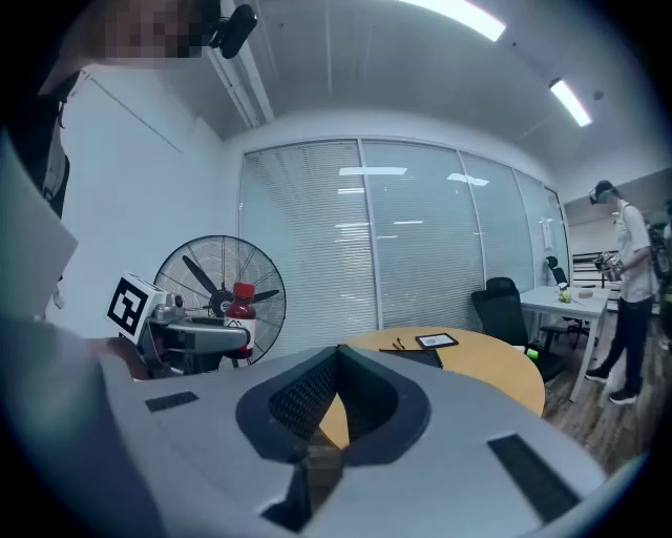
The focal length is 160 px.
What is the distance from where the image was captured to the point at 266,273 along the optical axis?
0.94 metres

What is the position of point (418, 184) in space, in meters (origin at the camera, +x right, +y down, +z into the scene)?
(0.696, -0.726, 1.193)

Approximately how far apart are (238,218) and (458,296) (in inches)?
77.14

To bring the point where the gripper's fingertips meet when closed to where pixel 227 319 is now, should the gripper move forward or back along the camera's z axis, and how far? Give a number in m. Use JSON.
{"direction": "forward", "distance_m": 0.075}

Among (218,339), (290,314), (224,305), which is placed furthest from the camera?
(290,314)

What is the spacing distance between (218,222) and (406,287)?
162.5cm

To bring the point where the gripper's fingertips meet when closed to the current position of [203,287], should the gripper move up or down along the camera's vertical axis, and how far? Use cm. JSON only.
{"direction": "down", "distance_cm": 4.4}

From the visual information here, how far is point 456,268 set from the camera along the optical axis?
45.96 inches

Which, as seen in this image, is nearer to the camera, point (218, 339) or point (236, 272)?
point (218, 339)

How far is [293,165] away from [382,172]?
0.76 m

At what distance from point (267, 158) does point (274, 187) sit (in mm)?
338

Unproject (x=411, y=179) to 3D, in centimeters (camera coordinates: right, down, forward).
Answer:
(63.2, -77.0, 119.4)

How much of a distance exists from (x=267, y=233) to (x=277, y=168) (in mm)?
586

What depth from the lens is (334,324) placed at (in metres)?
1.15

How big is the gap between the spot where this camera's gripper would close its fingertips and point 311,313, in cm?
109.6

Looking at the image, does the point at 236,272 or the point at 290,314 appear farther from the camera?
the point at 290,314

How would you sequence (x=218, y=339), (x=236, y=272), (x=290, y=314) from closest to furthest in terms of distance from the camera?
1. (x=218, y=339)
2. (x=236, y=272)
3. (x=290, y=314)

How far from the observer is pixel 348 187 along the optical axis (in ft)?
3.89

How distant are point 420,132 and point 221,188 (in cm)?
199.2

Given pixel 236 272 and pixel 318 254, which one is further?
pixel 318 254

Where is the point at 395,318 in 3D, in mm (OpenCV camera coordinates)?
(444, 390, 1156)

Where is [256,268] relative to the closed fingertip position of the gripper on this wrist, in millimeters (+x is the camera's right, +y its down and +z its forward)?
(-481, -52, 790)

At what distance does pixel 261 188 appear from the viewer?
46.18 inches

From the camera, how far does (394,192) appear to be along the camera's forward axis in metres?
1.19

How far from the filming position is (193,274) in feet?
2.08

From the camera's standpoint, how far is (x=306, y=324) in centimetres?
114.4

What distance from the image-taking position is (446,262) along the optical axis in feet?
3.84
